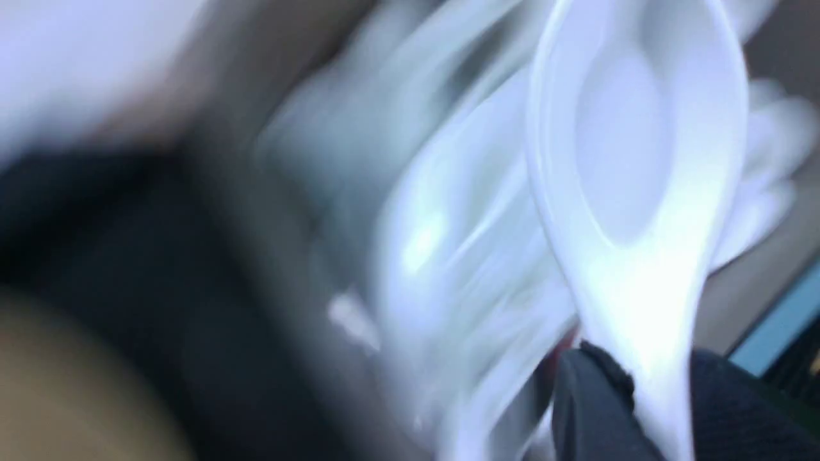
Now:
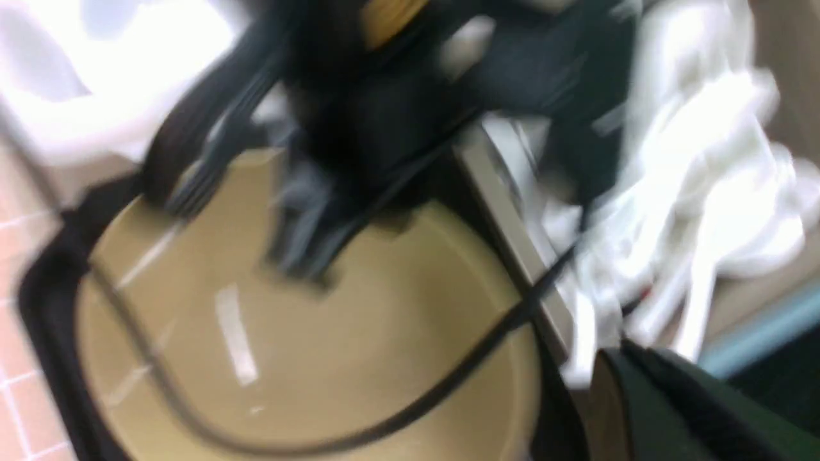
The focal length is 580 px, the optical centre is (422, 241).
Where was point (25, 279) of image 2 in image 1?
out of view
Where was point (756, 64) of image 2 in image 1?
out of view
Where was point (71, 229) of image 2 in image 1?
out of view
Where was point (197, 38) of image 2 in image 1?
out of view
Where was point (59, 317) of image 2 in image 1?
out of view
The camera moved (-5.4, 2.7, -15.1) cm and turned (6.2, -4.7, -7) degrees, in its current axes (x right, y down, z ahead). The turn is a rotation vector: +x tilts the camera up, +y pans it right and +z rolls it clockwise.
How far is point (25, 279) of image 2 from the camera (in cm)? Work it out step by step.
Match in image 1: out of view, so can't triangulate
Depth by eye ≈ 35.9 cm
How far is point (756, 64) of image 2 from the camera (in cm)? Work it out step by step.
Match in image 1: out of view, so can't triangulate
Depth by eye ≈ 46.4 cm
